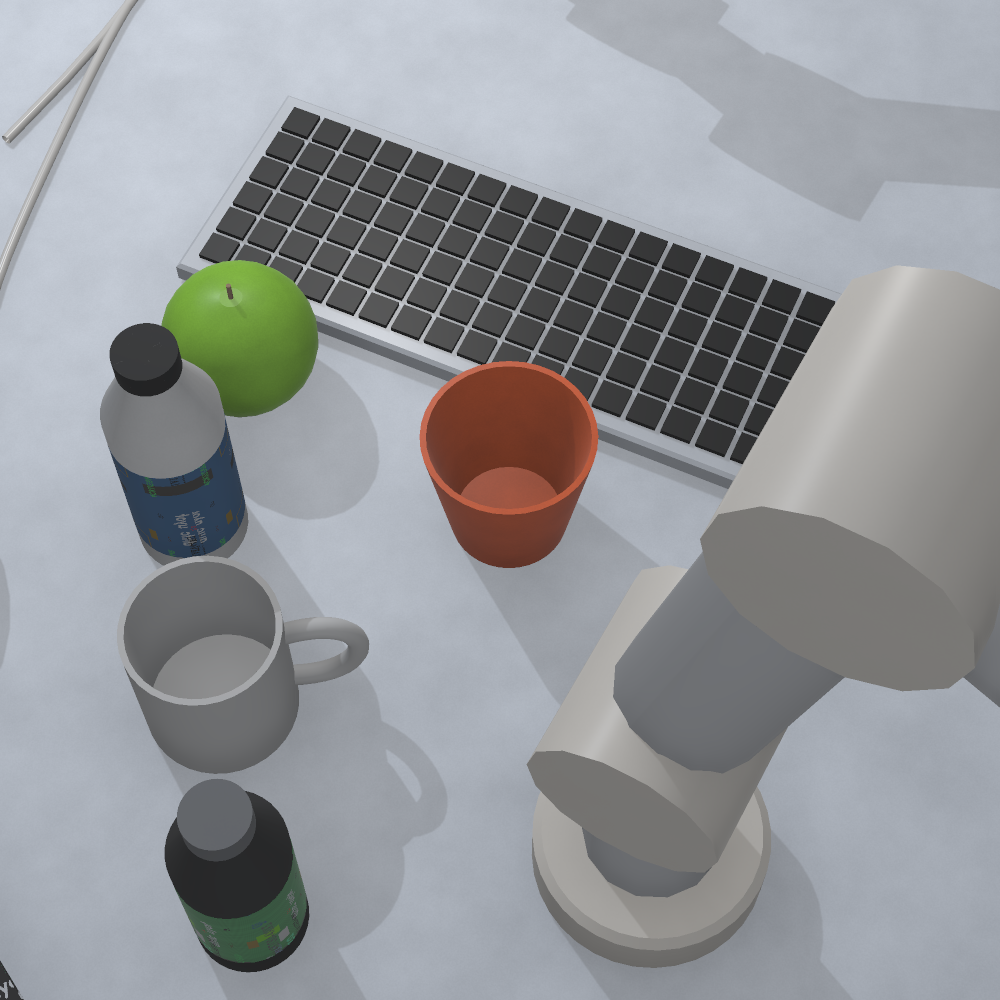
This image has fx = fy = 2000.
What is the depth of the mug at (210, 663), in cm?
95.6
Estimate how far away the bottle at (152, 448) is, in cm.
89.8
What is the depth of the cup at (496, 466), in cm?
100.5
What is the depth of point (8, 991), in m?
0.873
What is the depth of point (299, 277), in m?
1.064
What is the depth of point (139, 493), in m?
0.932
